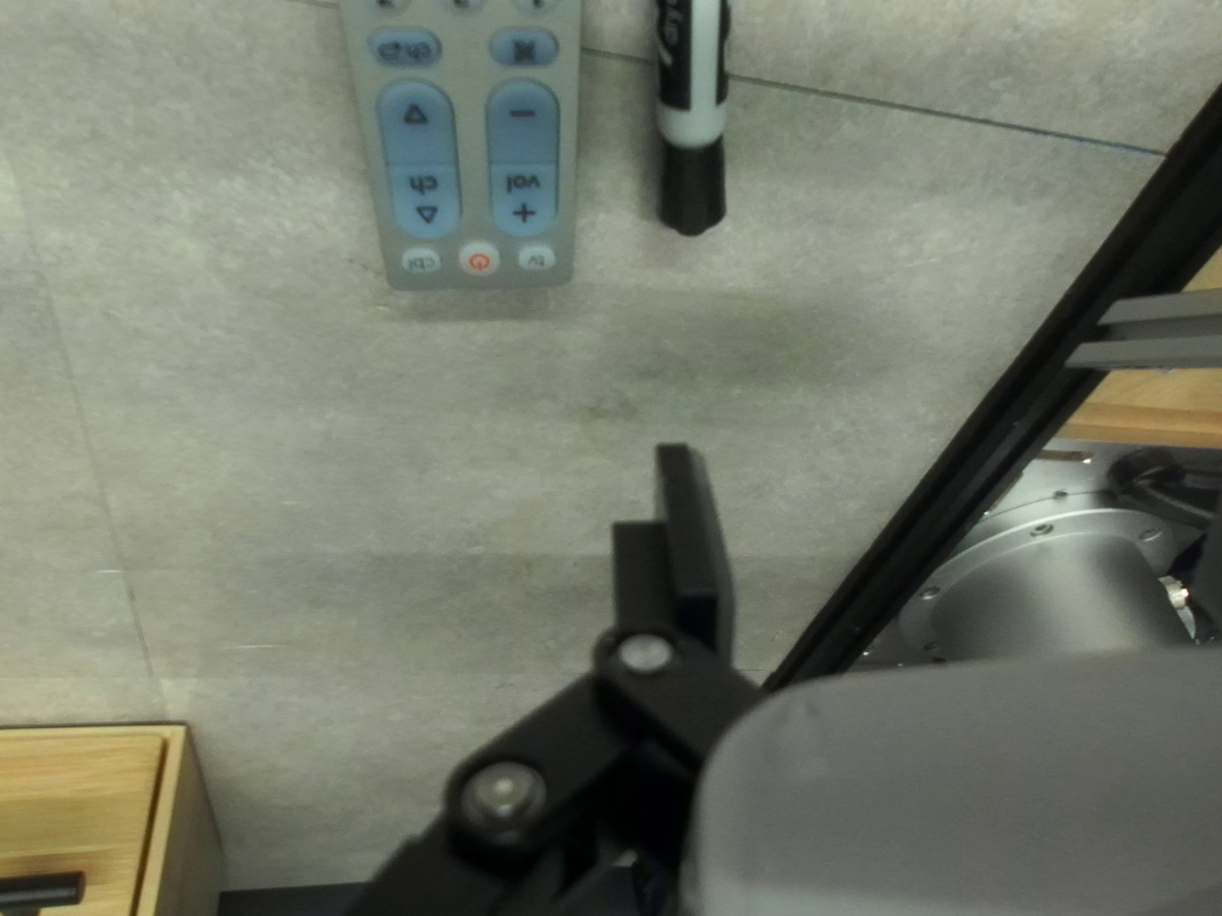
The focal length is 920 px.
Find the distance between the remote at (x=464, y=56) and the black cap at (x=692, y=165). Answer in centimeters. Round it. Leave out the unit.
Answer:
6
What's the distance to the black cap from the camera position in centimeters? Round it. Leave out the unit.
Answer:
22
